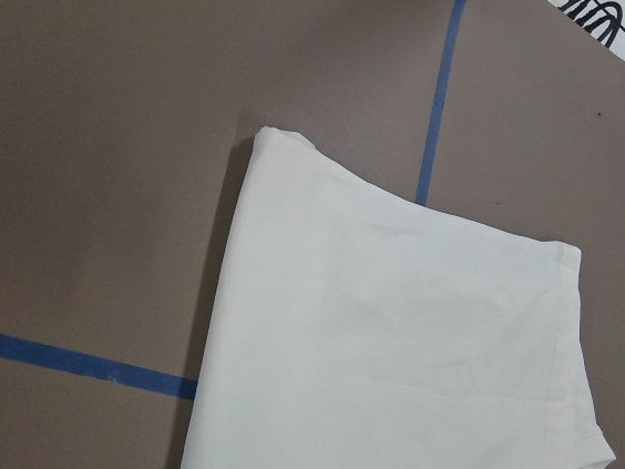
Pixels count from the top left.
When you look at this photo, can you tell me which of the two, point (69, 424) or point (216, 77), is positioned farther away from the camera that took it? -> Point (216, 77)
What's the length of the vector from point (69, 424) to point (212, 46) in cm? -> 21.8 cm
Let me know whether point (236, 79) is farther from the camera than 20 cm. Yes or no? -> Yes
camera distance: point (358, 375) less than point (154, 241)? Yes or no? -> No
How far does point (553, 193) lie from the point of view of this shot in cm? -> 44.1 cm
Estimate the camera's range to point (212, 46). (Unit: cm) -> 30.6 cm
